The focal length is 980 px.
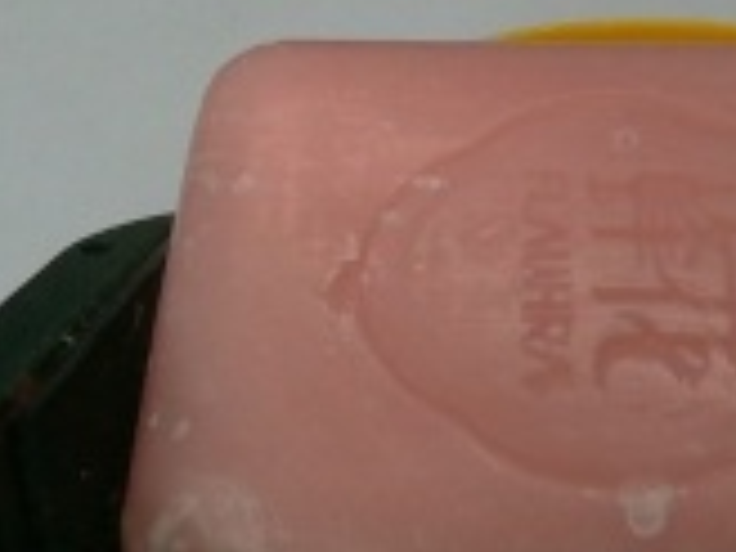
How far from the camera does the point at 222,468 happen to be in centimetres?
7.3

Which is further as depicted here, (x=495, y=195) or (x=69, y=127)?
(x=69, y=127)

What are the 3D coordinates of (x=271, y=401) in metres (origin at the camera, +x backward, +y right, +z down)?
(-0.074, -0.007, 0.009)

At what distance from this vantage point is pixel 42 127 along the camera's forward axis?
270 millimetres

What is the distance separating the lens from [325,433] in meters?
0.073

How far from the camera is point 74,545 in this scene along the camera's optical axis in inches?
2.96

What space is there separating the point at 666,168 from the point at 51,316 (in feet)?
0.164

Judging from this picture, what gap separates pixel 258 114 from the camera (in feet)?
0.281

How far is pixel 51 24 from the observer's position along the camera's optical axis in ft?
0.947

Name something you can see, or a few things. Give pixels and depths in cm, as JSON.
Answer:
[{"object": "pink soap bar", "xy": [639, 365], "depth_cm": 7.0}]

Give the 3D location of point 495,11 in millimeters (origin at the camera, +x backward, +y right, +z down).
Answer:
(-244, 33, -67)

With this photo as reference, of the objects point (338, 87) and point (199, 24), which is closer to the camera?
point (338, 87)

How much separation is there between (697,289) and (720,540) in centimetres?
1.9

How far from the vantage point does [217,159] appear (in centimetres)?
8.5

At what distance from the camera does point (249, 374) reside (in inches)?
2.97

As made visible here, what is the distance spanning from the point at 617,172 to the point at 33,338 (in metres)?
0.046
